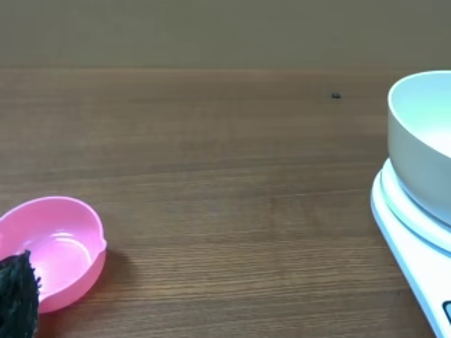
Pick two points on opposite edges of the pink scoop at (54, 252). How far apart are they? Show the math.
True size ≈ 7.6 cm
Endpoints: (3, 216), (95, 280)
Apparent size = √((95 - 3)² + (280 - 216)²) = 112 px
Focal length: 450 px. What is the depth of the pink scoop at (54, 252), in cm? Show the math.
Depth = focal length × true size / apparent size = 450 × 7.6 / 112 = 30.5 cm
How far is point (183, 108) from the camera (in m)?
0.513
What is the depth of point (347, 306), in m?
0.294
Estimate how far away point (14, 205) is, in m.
0.358
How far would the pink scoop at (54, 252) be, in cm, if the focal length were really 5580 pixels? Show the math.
Depth = focal length × true size / apparent size = 5580 × 7.6 / 112 = 378.6 cm
